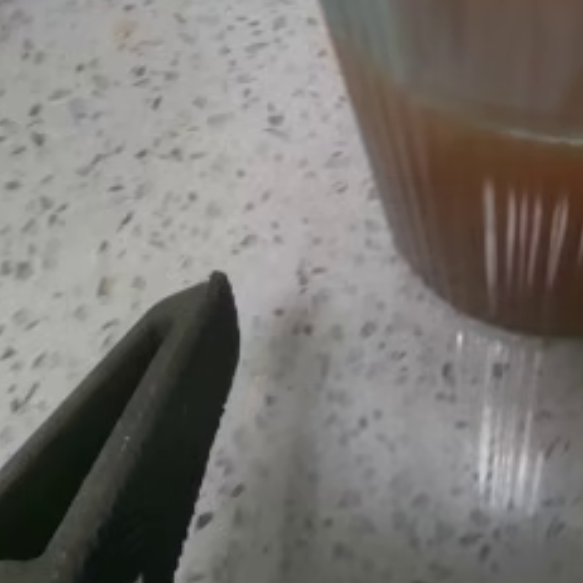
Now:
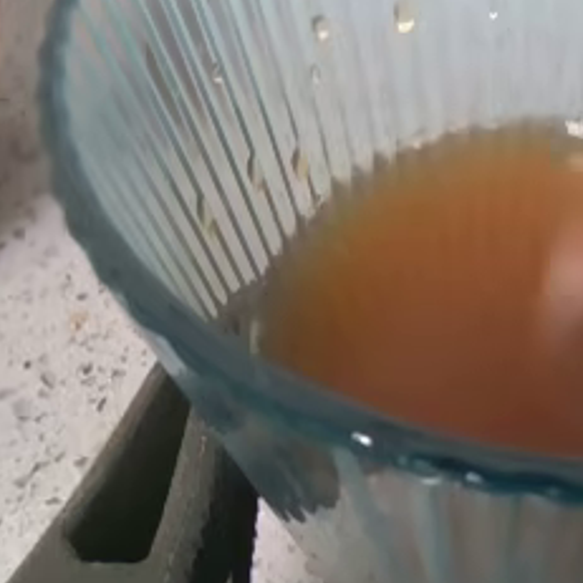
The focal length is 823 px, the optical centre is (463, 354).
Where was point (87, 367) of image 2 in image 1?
[139, 70]
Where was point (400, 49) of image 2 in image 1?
out of view
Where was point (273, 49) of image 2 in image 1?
out of view
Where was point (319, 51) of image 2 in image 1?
out of view
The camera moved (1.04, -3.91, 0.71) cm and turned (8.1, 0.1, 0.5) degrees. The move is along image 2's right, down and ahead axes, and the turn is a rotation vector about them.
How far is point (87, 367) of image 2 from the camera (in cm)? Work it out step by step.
In image 1: (139, 70)
Lens distortion: small
Corrected for the turn = (139, 70) rotated by (-8.1, -0.1, -0.5) degrees = (147, 197)
Shift in y = 197 - 367 = -170 px
Pixels from centre = 197 - 354 = -157 px
Depth = (focal length * move down - pixels from centre * move ahead) / shift = (823 * (-3.91) - (-157) * 0.71) / (-170) = (-3217.93 - (-111.47)) / (-170) = -3106.46 / (-170) = 18.3 cm
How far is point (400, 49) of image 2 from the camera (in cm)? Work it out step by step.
In image 1: out of view, so can't triangulate
Depth ~ 12.4 cm
